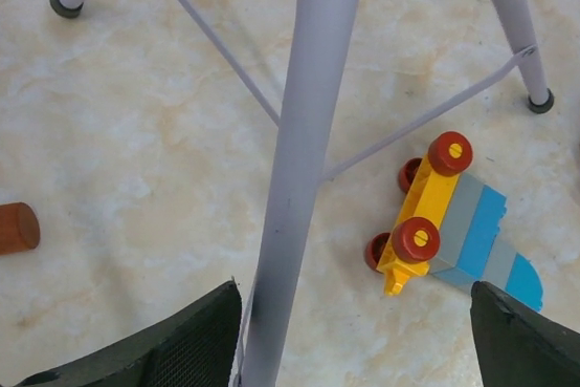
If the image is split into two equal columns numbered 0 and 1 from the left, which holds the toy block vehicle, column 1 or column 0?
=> Column 1.
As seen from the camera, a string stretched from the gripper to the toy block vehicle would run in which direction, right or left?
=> Right.
